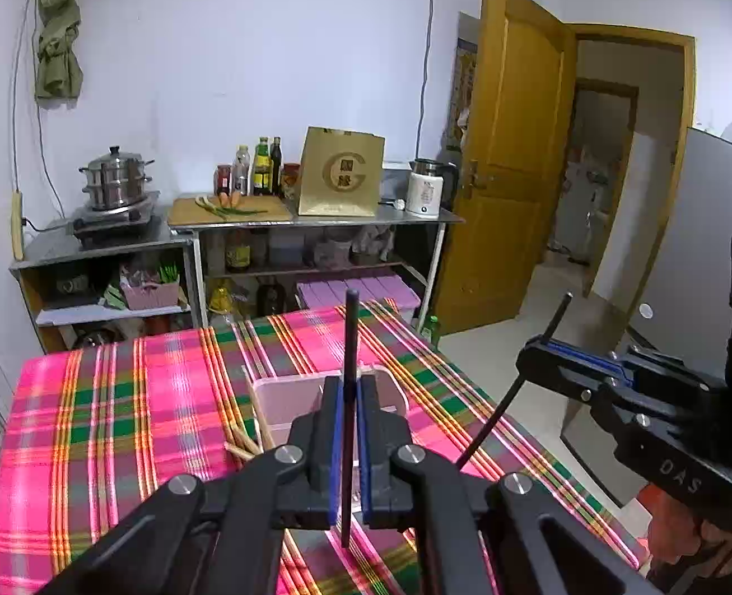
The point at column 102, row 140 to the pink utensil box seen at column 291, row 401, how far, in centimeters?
148.8 cm.
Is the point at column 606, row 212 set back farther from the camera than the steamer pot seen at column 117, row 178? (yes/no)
Yes.
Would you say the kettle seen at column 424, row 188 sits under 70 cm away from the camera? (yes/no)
No.
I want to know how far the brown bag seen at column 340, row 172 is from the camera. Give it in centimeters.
115.9 cm.
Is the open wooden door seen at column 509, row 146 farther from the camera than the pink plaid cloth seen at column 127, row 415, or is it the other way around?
The open wooden door.
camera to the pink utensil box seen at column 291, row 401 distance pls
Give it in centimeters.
34.9 cm.
